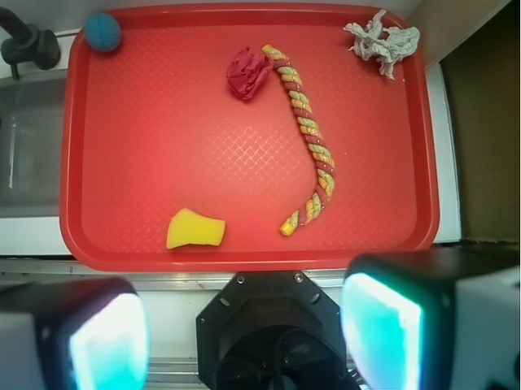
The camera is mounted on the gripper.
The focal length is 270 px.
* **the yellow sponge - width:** 34 millimetres.
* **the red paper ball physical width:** 40 millimetres.
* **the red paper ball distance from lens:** 285 millimetres.
